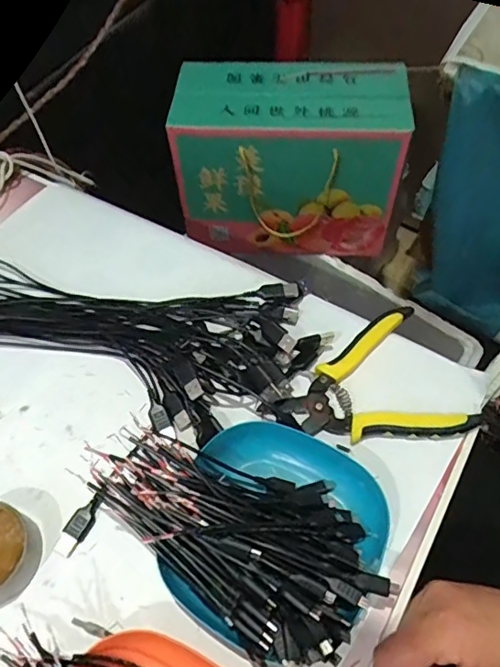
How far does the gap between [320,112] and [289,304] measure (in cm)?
35.2

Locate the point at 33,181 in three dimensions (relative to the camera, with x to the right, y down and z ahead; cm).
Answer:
(-24.4, -17.1, 59.1)

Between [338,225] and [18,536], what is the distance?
615mm

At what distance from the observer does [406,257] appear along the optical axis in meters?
1.127

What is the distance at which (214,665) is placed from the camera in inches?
12.65

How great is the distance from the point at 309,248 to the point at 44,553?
24.14 inches

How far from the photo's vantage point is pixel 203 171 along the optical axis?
75.3 cm

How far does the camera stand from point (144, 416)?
432 mm

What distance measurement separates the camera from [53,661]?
0.992ft

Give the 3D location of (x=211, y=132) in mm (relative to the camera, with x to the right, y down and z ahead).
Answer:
(-50, -266, 694)

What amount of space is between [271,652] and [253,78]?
0.695 meters

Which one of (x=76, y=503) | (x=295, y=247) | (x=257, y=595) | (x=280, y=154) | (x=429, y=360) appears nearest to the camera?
(x=257, y=595)

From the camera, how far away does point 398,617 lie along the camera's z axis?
35.3cm

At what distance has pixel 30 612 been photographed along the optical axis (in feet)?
1.172

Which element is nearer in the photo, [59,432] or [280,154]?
[59,432]

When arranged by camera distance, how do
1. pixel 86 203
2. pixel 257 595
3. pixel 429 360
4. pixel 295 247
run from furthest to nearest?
pixel 295 247
pixel 86 203
pixel 429 360
pixel 257 595

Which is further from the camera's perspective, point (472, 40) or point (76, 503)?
point (472, 40)

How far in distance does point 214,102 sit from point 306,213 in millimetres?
204

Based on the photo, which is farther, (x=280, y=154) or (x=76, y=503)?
(x=280, y=154)

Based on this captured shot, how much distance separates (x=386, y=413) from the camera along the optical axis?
15.96 inches

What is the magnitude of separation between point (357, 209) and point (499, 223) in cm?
20.9

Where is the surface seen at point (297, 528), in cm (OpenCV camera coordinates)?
(3.2, 13.0, 35.0)

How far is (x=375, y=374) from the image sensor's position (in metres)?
0.434
